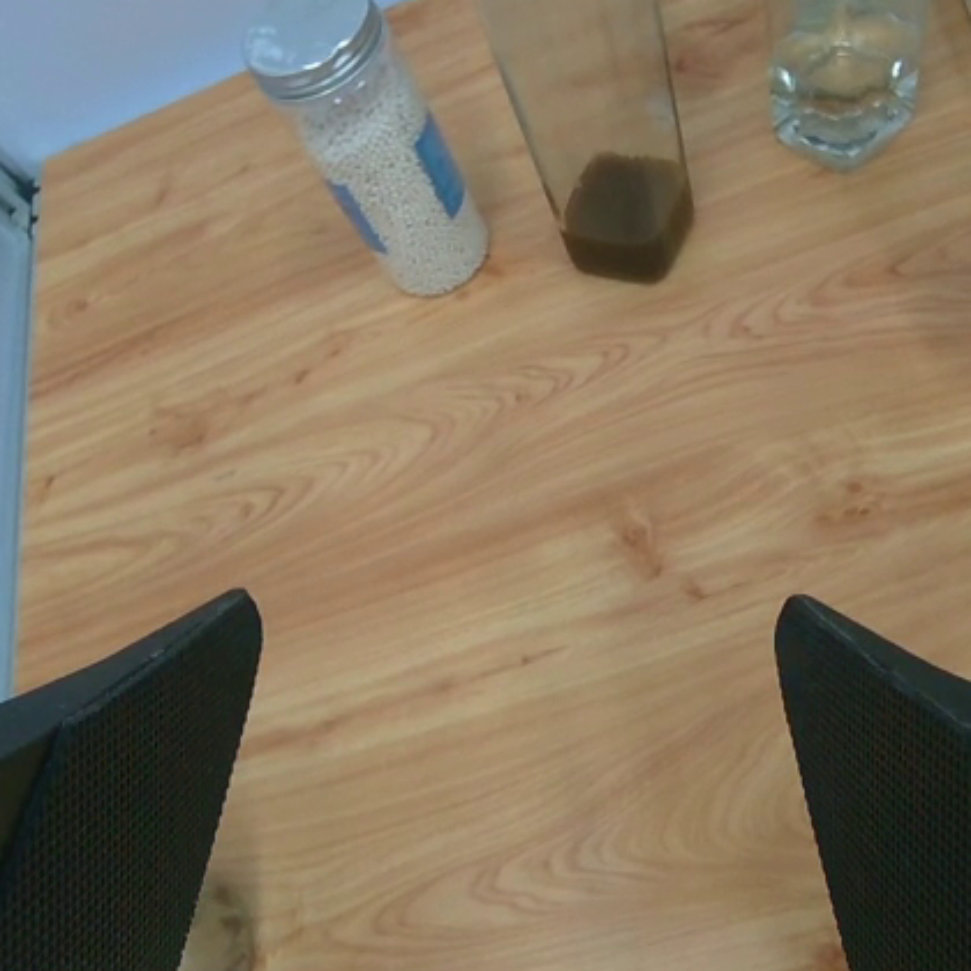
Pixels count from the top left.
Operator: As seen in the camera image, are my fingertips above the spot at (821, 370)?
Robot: No
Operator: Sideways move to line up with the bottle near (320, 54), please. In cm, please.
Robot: Left 8.0 centimetres
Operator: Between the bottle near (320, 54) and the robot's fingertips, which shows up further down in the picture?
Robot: The robot's fingertips
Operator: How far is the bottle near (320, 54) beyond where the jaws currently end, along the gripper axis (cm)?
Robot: 27.6 centimetres
